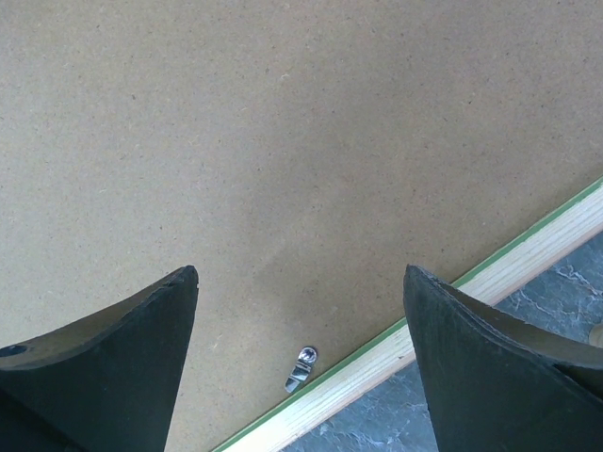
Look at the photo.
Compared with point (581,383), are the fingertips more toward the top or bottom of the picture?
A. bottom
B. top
B
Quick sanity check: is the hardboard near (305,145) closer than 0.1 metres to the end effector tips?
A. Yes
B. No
A
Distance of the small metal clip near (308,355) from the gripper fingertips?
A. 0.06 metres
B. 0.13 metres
A
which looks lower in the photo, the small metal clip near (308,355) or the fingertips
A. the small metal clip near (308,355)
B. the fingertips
A
